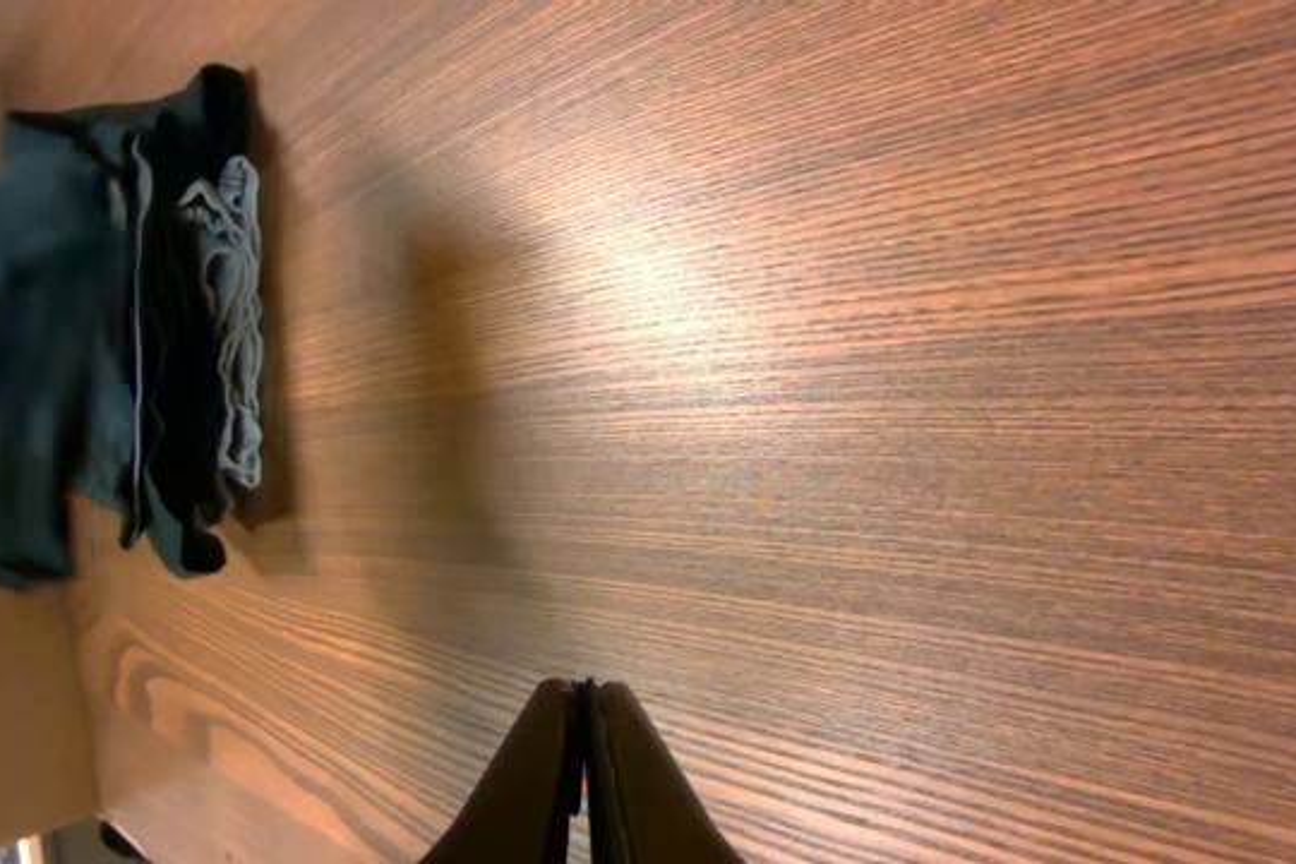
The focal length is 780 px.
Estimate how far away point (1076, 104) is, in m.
0.18
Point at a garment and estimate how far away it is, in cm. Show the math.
Position in the image: (219, 205)
Edges: (219, 179), (231, 479)
Size in pixels = sqrt((231 - 219)**2 + (479 - 179)**2) = 300 px
Physical size ~ 17.3 cm
Distance from the camera = focal length * physical size / size in pixels = 780 * 17.3 / 300 = 45.0 cm
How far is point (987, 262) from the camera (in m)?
0.20
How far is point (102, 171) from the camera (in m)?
0.41
